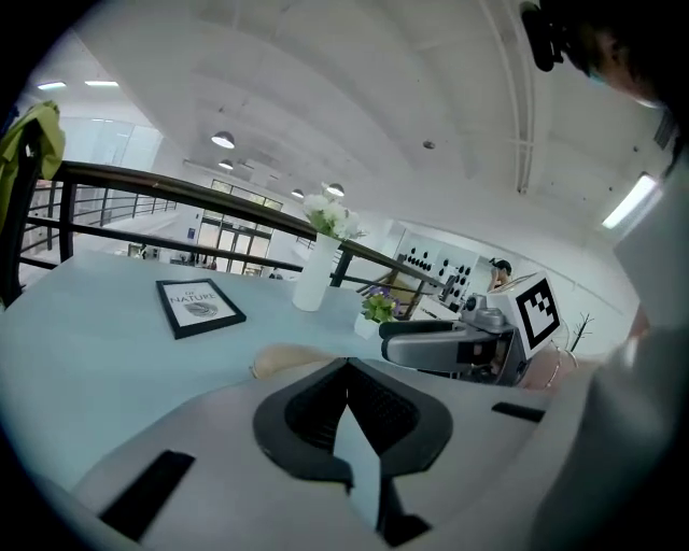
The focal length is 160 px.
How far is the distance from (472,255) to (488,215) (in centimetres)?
147.6

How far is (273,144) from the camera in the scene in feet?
11.001

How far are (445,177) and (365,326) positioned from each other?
4.345 meters

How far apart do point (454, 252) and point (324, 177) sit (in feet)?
14.736

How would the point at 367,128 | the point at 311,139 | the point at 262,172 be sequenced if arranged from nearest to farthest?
the point at 367,128 → the point at 311,139 → the point at 262,172

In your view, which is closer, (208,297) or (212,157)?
(208,297)

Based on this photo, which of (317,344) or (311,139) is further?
(311,139)

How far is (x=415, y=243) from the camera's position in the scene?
16.656 feet

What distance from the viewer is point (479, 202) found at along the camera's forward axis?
8.719 feet

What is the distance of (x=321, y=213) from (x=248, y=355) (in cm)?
36.3

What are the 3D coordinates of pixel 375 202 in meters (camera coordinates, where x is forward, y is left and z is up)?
(4.436, -0.920, 2.182)

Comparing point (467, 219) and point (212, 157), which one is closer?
point (467, 219)

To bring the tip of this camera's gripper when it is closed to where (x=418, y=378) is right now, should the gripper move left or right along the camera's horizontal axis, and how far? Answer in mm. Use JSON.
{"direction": "right", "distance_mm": 31}

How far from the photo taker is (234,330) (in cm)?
28.3

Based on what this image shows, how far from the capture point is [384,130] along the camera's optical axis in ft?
8.605

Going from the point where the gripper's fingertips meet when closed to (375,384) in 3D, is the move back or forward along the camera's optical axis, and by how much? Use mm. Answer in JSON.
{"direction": "back", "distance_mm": 35}

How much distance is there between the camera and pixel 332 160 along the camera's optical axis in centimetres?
391.1

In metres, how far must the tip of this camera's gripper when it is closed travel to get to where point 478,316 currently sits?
0.147

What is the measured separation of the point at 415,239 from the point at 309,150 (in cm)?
415.0

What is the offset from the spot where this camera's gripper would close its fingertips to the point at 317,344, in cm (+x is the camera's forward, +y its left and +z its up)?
(24.8, 7.0, -10.3)

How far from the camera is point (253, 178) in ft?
13.957

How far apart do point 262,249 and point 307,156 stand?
3.424 meters

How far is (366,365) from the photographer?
3.74 inches

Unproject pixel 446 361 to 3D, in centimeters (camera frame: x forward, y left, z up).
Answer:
(11.5, -8.7, -7.1)

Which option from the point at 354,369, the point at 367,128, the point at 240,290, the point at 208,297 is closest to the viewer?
the point at 354,369

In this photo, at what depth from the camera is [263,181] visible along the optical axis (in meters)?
4.463

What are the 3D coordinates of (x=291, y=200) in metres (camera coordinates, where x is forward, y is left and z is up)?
(5.555, 1.947, 2.866)
